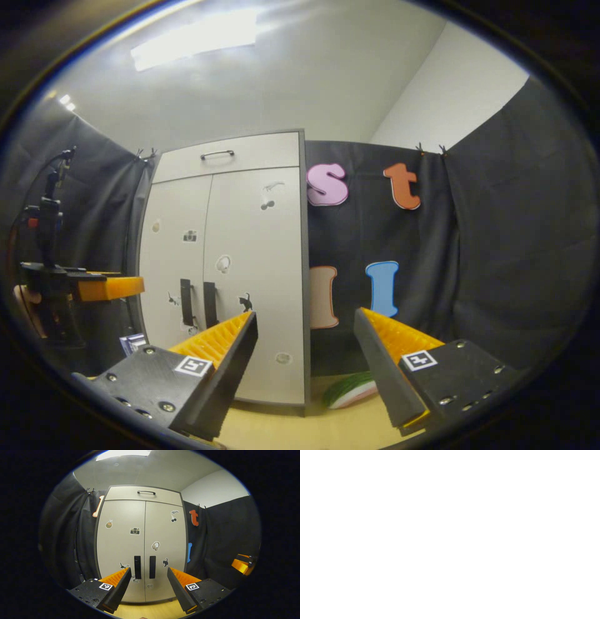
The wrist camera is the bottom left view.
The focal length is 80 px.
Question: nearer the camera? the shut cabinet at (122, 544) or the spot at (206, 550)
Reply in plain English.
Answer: The shut cabinet at (122, 544) is the nearer one.

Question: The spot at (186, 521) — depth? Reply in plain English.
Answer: I'd say 42.8 centimetres.

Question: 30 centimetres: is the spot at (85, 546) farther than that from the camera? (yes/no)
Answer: yes

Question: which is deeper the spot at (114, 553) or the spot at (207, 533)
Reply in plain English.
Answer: The more distant is the spot at (207, 533).

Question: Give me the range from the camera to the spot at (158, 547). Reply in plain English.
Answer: Depth: 37.7 centimetres.

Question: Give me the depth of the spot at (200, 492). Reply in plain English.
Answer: Its depth is about 113.2 centimetres.

